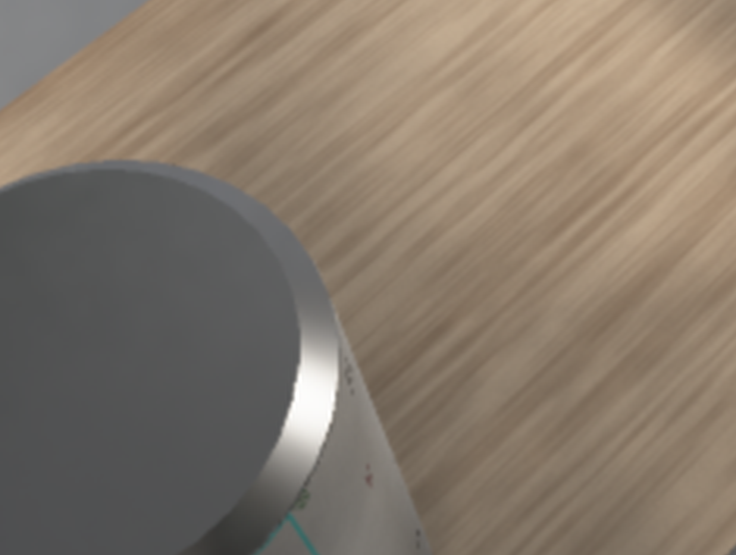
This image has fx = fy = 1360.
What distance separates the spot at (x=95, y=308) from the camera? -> approx. 7.0 inches
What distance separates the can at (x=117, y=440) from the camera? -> approx. 6.6 inches
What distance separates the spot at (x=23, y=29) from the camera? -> approx. 14.3 inches
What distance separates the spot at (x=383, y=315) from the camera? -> approx. 12.1 inches
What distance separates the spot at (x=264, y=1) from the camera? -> approx. 14.0 inches
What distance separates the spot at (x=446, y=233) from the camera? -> approx. 12.4 inches
